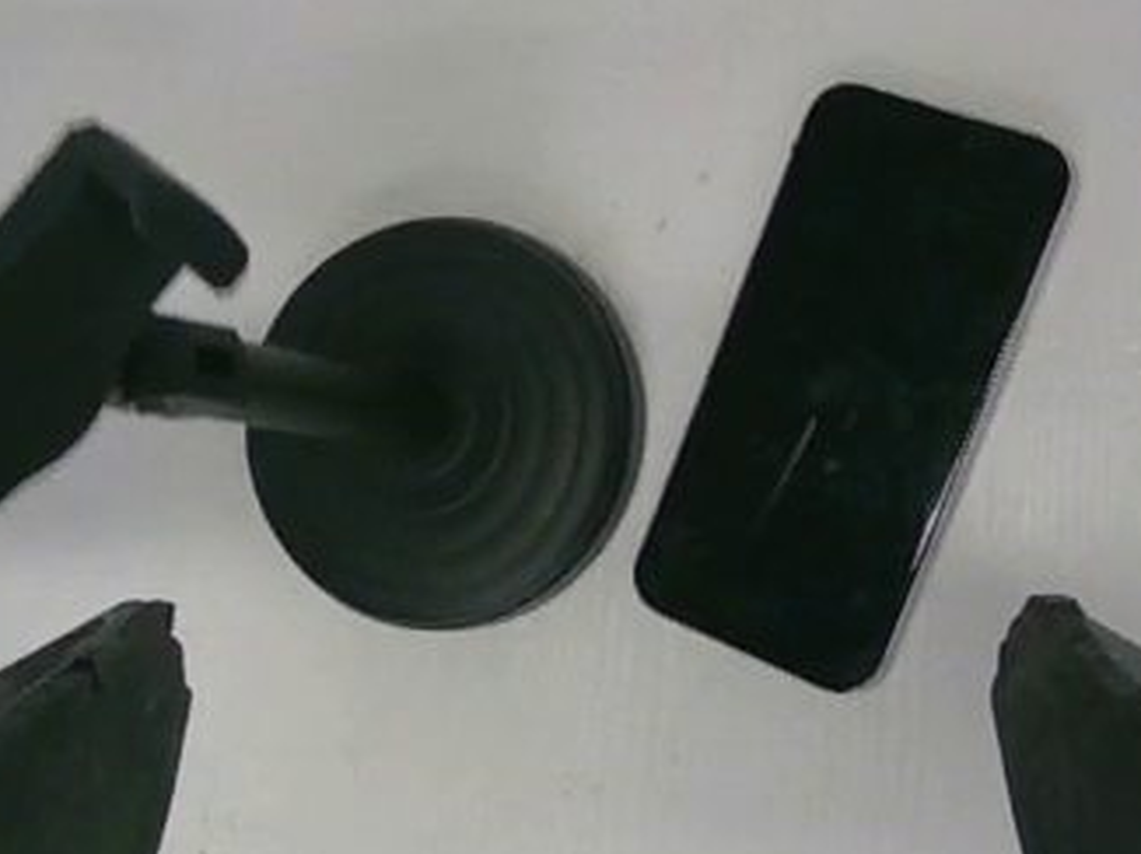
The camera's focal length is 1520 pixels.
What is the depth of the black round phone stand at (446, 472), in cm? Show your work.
Physical span ≈ 11.3 cm
Edges: (446, 222), (446, 628)
Span in pixels = 628 - 222 = 406 px
Depth = focal length × physical span / span in pixels = 1520 × 11.3 / 406 = 42.3 cm
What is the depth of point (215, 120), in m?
0.466
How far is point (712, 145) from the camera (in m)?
0.404
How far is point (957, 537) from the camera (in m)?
0.372
